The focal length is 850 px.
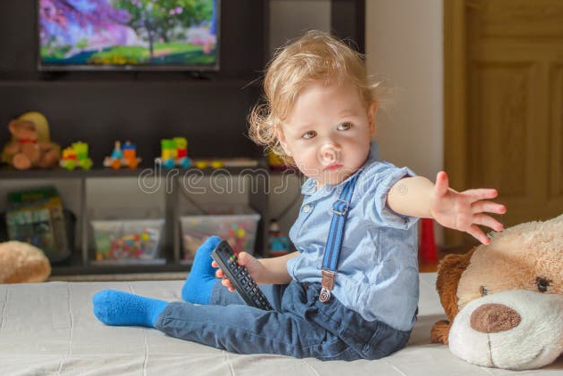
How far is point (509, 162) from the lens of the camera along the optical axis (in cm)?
382

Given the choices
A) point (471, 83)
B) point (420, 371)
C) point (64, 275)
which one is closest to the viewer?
point (420, 371)

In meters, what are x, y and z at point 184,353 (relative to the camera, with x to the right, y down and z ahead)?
(-0.15, 0.26, 1.34)

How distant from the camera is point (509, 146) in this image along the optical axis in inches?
150

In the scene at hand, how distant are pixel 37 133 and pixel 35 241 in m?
0.44

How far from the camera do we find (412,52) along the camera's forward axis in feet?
11.9

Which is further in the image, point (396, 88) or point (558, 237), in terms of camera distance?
point (396, 88)

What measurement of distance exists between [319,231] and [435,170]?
2.32m

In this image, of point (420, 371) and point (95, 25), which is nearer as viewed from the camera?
point (420, 371)

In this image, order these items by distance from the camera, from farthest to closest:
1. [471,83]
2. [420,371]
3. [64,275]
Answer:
[471,83] > [64,275] > [420,371]

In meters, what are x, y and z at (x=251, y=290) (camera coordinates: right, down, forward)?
(-0.05, 0.18, 1.51)

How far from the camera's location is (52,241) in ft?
10.5

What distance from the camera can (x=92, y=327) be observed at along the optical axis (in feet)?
4.85

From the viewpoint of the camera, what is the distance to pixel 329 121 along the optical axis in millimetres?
1425

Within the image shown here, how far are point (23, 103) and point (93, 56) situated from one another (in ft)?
1.25

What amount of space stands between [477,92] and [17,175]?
1989mm

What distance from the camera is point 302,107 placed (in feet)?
4.69

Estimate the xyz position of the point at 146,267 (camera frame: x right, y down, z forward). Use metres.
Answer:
(-0.51, 0.30, 3.18)

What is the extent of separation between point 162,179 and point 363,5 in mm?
1050

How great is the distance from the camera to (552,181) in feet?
12.7

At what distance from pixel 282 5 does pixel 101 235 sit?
3.95ft

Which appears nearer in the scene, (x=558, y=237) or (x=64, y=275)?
(x=558, y=237)

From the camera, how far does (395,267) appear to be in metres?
1.38
